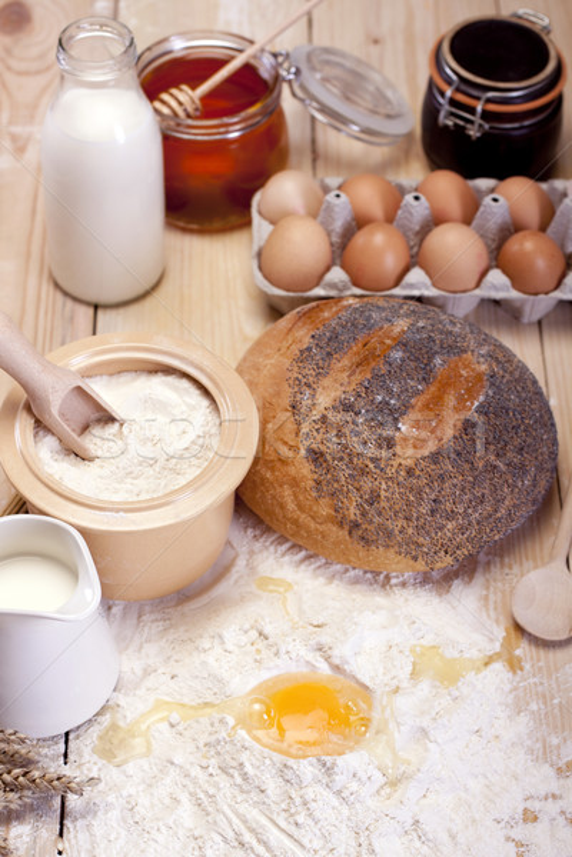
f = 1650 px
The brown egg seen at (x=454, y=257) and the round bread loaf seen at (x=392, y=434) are 16.3 cm apart.
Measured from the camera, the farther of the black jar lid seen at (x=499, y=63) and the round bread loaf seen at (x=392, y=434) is the black jar lid.
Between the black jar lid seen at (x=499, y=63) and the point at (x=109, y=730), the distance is 53.3 cm.
